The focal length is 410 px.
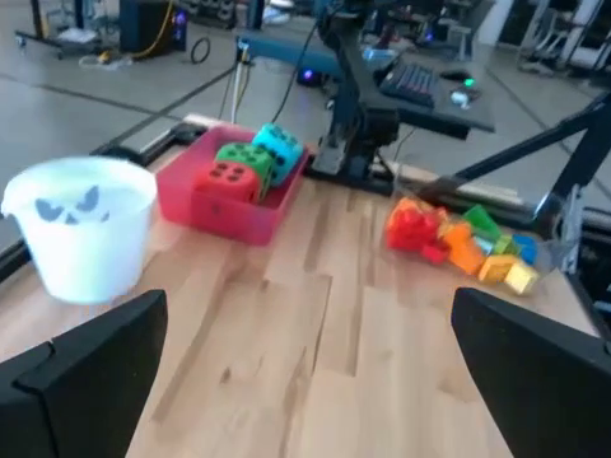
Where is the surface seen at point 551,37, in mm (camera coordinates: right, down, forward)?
(2960, -2312, 5180)

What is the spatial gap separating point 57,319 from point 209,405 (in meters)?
0.19

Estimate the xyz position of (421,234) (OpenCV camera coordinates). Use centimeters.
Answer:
(17.4, 0.9, 63.7)

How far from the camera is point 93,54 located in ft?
12.99

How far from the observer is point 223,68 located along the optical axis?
4.44 meters

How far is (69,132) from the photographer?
261.4 centimetres

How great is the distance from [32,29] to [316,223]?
510.8 centimetres

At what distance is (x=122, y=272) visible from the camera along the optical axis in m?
0.43

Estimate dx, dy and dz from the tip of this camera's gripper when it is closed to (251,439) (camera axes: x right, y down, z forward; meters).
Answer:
(-0.050, 0.164, 0.244)

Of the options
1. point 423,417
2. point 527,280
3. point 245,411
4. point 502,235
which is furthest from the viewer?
point 502,235

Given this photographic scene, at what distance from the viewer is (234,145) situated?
665 mm

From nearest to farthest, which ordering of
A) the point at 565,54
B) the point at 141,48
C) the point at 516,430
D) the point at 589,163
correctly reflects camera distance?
the point at 516,430, the point at 589,163, the point at 141,48, the point at 565,54

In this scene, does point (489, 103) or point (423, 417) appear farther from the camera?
point (489, 103)

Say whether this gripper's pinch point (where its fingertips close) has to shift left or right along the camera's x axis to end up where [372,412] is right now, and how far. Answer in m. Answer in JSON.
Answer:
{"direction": "right", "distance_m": 0.062}

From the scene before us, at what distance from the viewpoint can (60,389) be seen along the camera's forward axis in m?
0.06

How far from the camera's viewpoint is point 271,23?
133.0 centimetres

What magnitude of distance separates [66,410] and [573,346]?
3.39 inches

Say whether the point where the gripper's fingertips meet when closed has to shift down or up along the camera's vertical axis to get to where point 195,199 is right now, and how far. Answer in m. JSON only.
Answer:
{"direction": "up", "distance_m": 0.061}

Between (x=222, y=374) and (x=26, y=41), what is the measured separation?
16.130ft

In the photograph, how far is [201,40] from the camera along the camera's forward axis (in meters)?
4.88

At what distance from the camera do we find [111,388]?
7.5 centimetres

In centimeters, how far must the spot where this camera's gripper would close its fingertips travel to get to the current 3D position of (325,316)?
39.9

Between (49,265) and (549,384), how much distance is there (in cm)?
44.7

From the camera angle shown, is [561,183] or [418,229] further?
[561,183]

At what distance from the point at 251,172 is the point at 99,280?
0.26 meters

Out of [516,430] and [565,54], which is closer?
[516,430]

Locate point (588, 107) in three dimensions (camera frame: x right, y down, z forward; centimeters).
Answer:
(44.7, -19.2, 68.3)
